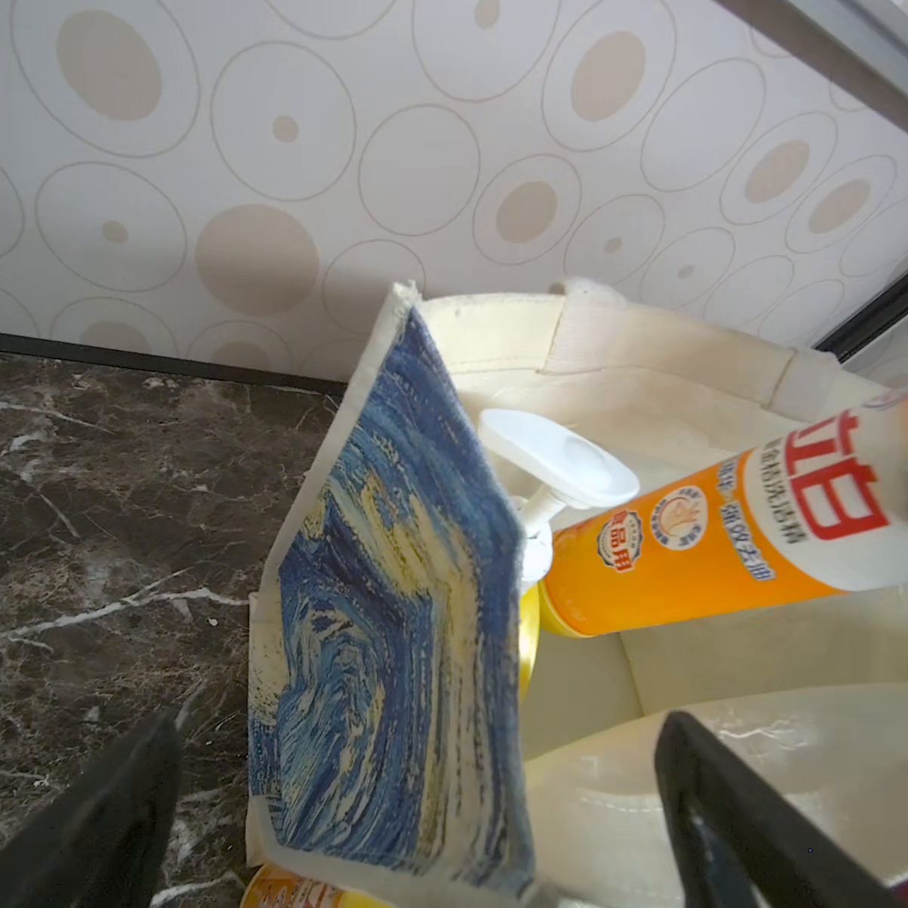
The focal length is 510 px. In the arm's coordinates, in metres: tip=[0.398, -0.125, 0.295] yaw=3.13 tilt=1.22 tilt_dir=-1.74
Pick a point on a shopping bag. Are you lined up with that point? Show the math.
Shopping bag: pixel (389, 629)
Going straight down, the gripper lands at: (222, 868)
Offset right in the picture ≈ 0.021 m
Offset up in the picture ≈ 0.053 m
Picture right, in the arm's axes = (cos(yaw), sin(yaw)) = (cos(3.13), sin(3.13)) = (-1.000, 0.012)
Picture up, in the arm's axes = (-sin(yaw), cos(yaw)) = (-0.012, -1.000)
Move = offset right · picture right + offset up · picture up = 0.021 · (-1.000, 0.012) + 0.053 · (-0.012, -1.000) = (-0.022, -0.053) m
Target = tip + move = (0.398, -0.125) + (-0.022, -0.053) = (0.376, -0.178) m
Length of the move = √((-0.022)² + (-0.053)²) = 0.057 m
Lined up (within 0.02 m)? 0.057 ≥ 0.02, so no
